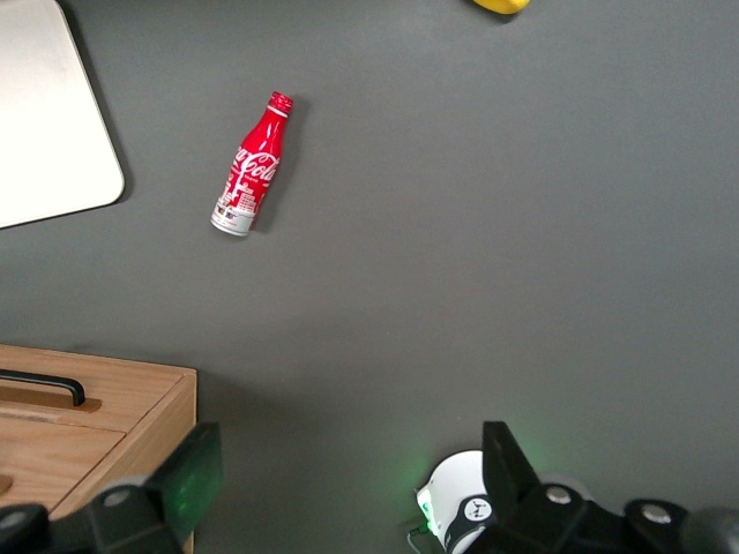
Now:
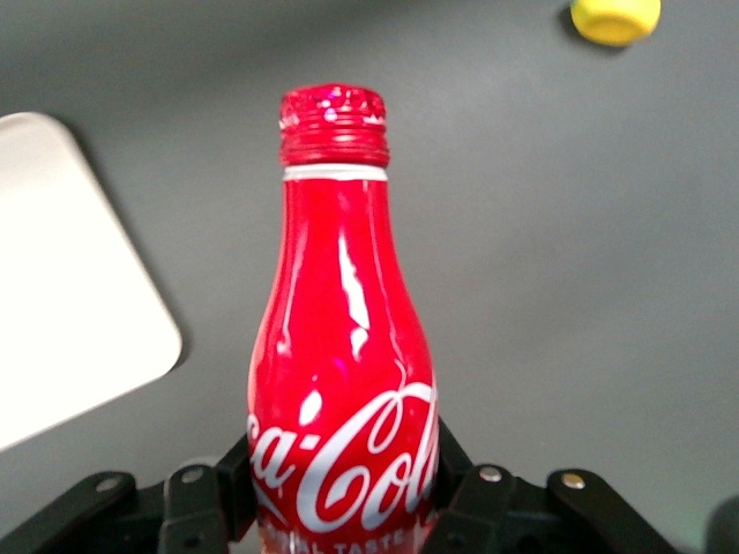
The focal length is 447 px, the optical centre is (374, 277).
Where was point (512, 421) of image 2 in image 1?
[365, 309]
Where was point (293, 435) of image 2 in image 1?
moved
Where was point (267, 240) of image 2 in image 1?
[196, 122]
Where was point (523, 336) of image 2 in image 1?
[385, 243]
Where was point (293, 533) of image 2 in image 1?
moved
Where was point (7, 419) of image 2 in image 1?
[2, 213]
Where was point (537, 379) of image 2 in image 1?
[391, 280]
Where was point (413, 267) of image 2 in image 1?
[304, 167]
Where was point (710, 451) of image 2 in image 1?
[532, 379]
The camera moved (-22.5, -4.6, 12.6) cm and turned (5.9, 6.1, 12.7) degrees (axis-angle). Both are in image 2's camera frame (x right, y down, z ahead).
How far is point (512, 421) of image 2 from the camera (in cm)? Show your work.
Match in image 1: (365, 309)
Lens distortion: small
With the camera's turn undone = (365, 309) rotated by (-5.9, -6.1, -12.7) degrees = (330, 362)
Parallax in x = 330 - 512 = -182 px
Pixels from centre = 330 - 374 = -44 px
Depth = (focal length * move right - pixels from centre * move ahead) / parallax = (447 * (-22.5) - (-44) * 12.6) / (-182) = (-10057.5 - (-554.4)) / (-182) = -9503.1 / (-182) = 52.2 cm
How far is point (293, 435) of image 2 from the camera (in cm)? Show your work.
Match in image 1: it moved, so can't triangulate
Depth ~ 10.0 cm
